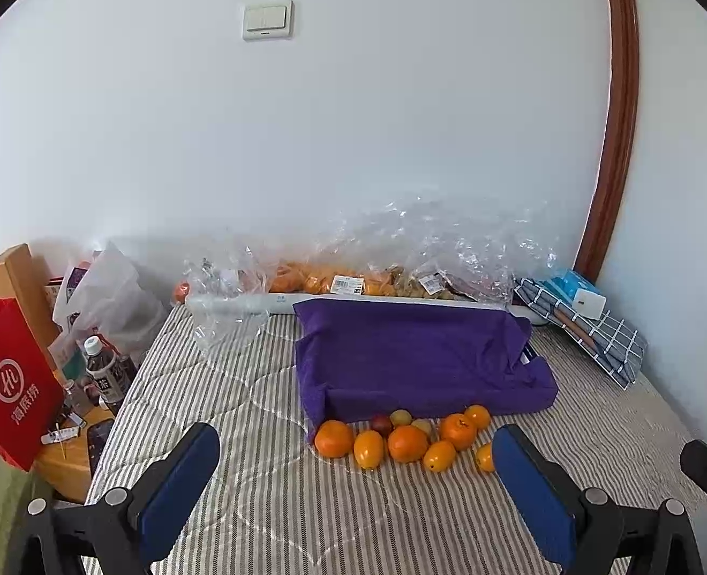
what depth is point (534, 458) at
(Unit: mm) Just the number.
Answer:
77
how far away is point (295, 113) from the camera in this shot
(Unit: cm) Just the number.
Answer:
55.1
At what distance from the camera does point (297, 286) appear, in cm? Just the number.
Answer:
60.4
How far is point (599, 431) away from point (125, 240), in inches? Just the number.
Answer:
37.5
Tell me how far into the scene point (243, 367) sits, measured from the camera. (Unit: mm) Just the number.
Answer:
425
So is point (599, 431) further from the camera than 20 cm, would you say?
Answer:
yes
